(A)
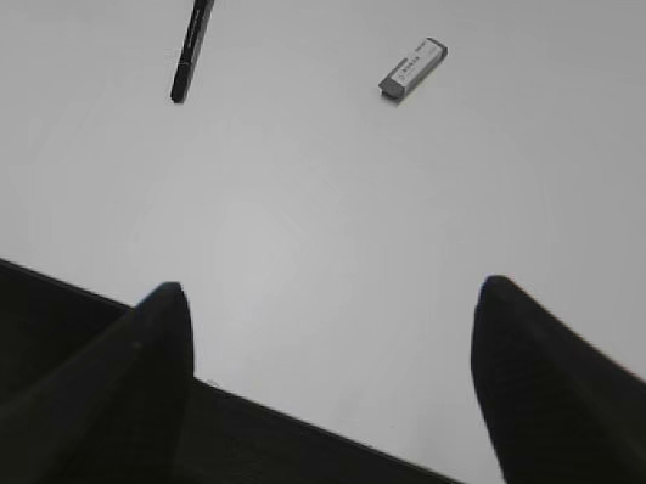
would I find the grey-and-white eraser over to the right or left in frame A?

Right.

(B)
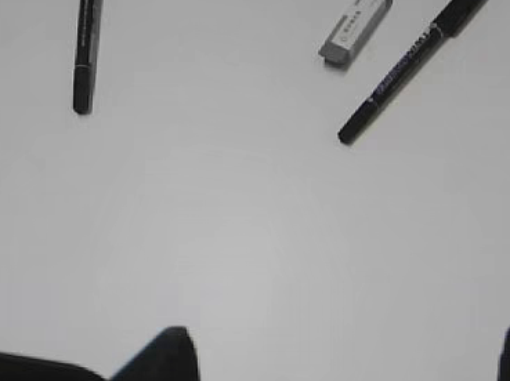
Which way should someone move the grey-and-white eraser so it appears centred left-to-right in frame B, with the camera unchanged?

Left.

